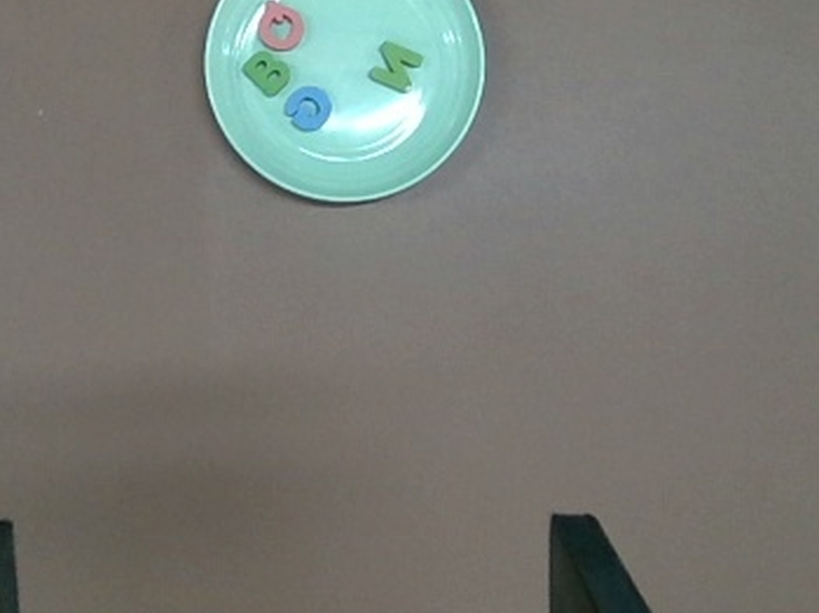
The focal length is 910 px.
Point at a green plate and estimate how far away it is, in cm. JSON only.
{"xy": [345, 40], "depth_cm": 66.2}
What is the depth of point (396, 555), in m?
0.648
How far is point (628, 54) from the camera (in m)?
0.669
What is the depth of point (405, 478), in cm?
65.1
